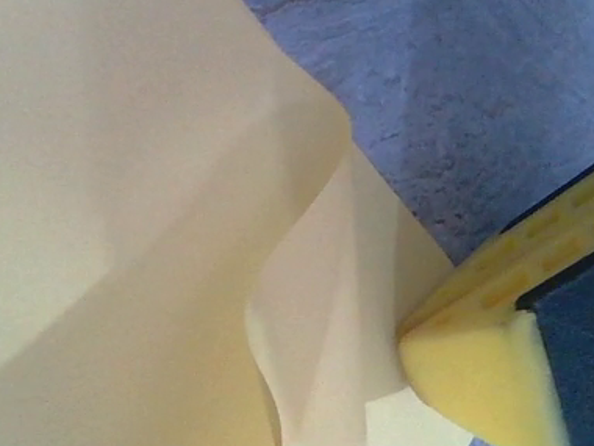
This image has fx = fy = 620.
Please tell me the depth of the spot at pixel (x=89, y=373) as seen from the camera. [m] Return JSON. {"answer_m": 0.096}
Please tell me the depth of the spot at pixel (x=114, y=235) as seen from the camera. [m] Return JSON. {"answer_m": 0.100}
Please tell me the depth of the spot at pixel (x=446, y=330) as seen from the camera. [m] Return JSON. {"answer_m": 0.119}
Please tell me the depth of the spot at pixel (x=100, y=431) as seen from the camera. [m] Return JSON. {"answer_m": 0.096}
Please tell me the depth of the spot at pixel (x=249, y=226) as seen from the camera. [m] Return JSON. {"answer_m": 0.114}
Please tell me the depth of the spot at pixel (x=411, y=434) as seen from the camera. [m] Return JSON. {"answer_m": 0.138}
